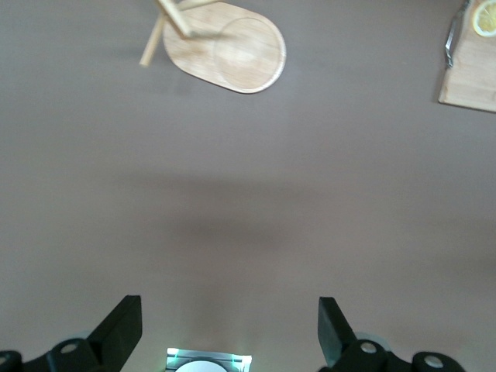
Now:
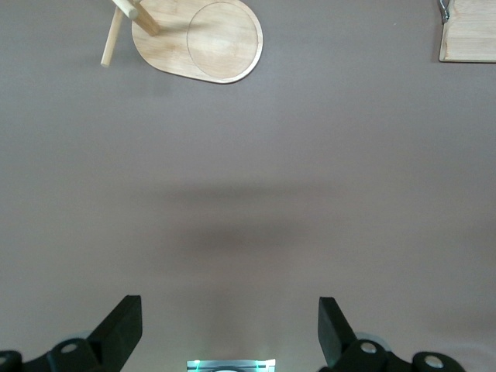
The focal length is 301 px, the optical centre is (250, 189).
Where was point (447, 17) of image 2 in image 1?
[451, 65]
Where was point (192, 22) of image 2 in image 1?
[222, 32]
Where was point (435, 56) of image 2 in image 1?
[435, 97]
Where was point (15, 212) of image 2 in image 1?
[21, 186]
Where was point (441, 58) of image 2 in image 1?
[440, 100]
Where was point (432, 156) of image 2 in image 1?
[421, 186]
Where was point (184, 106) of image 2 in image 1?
[202, 108]
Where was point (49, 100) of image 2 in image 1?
[73, 84]
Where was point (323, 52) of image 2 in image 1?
[337, 78]
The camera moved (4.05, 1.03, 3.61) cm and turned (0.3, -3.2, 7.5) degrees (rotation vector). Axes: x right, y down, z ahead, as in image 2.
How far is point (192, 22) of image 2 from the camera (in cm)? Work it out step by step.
Same point in image 1: (222, 32)
Lens distortion: small
Without the rotation = (222, 32) rotated by (-0.3, 3.2, -7.5) degrees = (219, 39)
Disparity in x = 219 - 192 = 27 px
Pixels from centre = 219 - 250 = -31 px
Depth = (focal length × move right - pixels from centre × move ahead) / disparity = (301 × 4.05 - (-31) × 3.61) / 27 = (1219.05 - (-111.91)) / 27 = 1330.96 / 27 = 49.3 cm
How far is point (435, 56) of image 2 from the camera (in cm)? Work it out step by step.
Same point in image 1: (435, 97)
Lens distortion: small
Without the rotation = (435, 97) rotated by (-0.3, 3.2, -7.5) degrees = (444, 70)
Disparity in y = 70 - 56 = 14 px
Pixels from centre = 70 - 189 = -119 px
Depth = (focal length × move down - pixels from centre × move ahead) / disparity = (301 × 1.03 - (-119) × 3.61) / 14 = (310.03 - (-429.59)) / 14 = 739.62 / 14 = 52.8 cm
